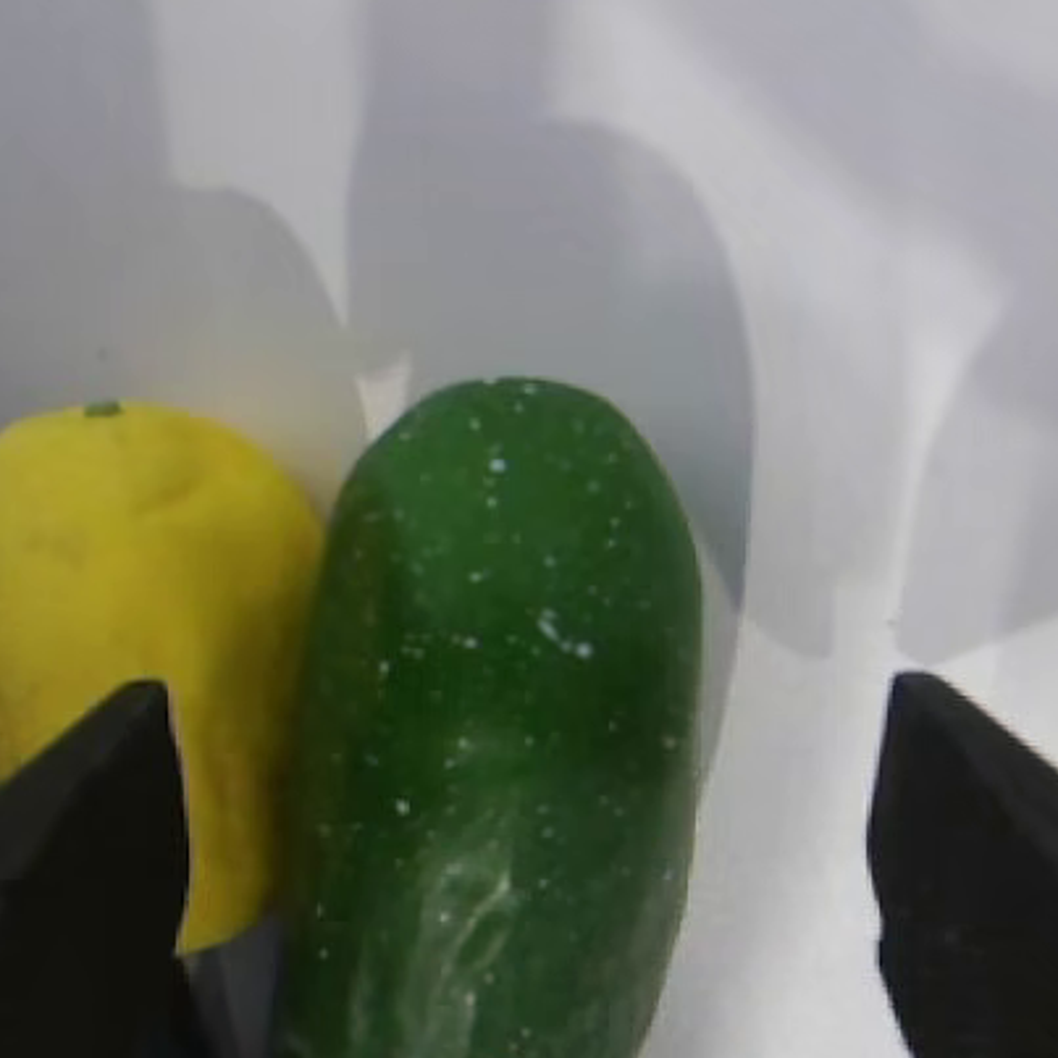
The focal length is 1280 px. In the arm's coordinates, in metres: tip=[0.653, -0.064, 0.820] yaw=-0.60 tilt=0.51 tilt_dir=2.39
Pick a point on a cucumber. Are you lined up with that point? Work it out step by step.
Cucumber: pixel (492, 781)
Where the gripper would land: (518, 765)
Offset right in the image ≈ -0.002 m
Offset up in the image ≈ -0.002 m
Image right, in the arm's axes = (cos(yaw), sin(yaw)) = (cos(-0.60), sin(-0.60)) = (0.825, -0.565)
Image up, in the arm's axes = (-sin(yaw), cos(yaw)) = (0.565, 0.825)
Move = offset right * image right + offset up * image up = -0.002 * (0.825, -0.565) + (-0.002) * (0.565, 0.825) = (-0.003, -0.001) m
Goal = tip + move = (0.653, -0.064) + (-0.003, -0.001) = (0.650, -0.065) m
Distance to move = sqrt((-0.003)^2 + (-0.001)^2) = 0.003 m
Lined up (within 0.02 m)? 0.003 < 0.02, so yes
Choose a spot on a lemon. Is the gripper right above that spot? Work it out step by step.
Lemon: pixel (114, 544)
Where the gripper would land: (518, 765)
Offset right in the image ≈ -0.050 m
Offset up in the image ≈ 0.012 m
Image right, in the arm's axes = (cos(yaw), sin(yaw)) = (cos(-0.60), sin(-0.60)) = (0.825, -0.565)
Image up, in the arm's axes = (-sin(yaw), cos(yaw)) = (0.565, 0.825)
Move = offset right * image right + offset up * image up = -0.050 * (0.825, -0.565) + 0.012 * (0.565, 0.825) = (-0.034, 0.038) m
Goal = tip + move = (0.653, -0.064) + (-0.034, 0.038) = (0.619, -0.026) m
Distance to move = sqrt((-0.034)^2 + 0.038^2) = 0.051 m
Lined up (within 0.02 m)? 0.051 >= 0.02, so no
